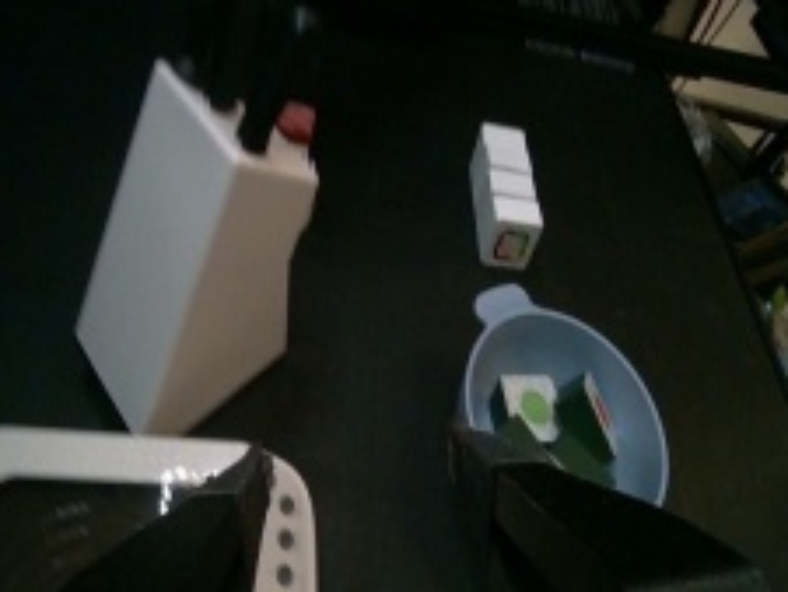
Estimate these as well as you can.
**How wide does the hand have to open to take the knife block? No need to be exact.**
10 centimeters.

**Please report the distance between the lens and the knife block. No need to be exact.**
27 centimeters.

